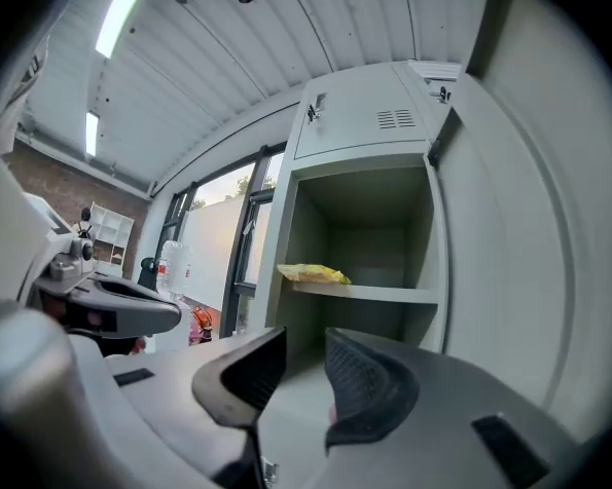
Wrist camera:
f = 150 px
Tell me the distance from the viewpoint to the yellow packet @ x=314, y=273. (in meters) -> about 0.235 metres
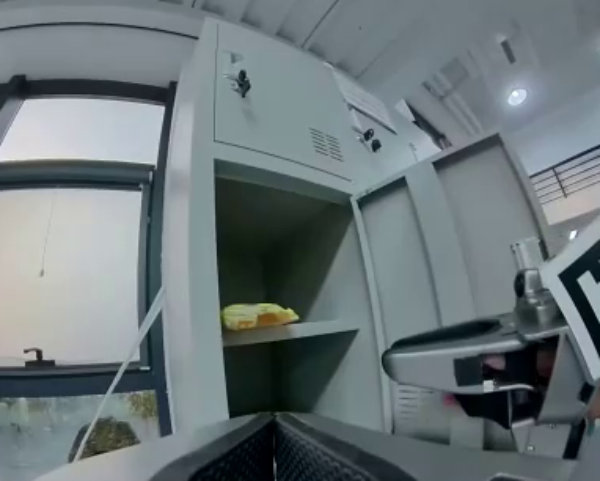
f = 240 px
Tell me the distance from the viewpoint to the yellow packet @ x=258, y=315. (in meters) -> about 0.250 metres
